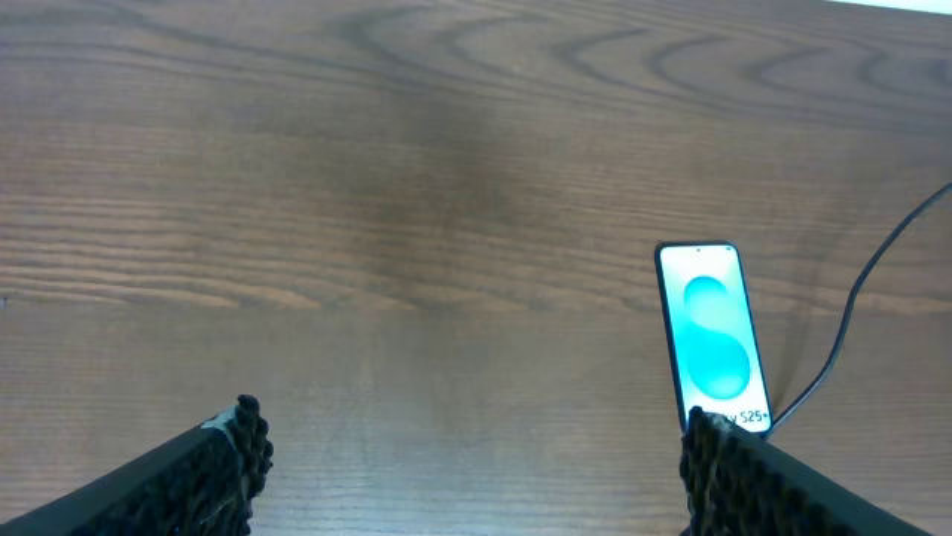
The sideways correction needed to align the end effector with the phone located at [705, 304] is 18.8 centimetres right.
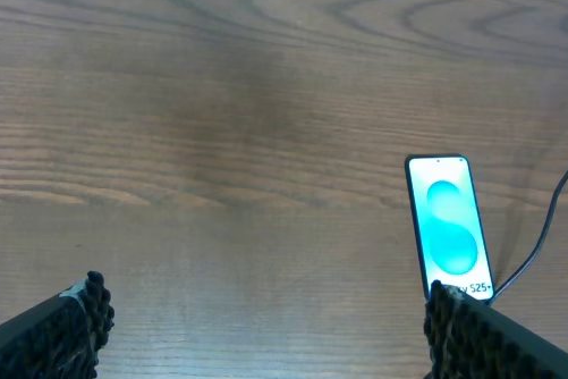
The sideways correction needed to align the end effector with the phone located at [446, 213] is 19.0 centimetres right.
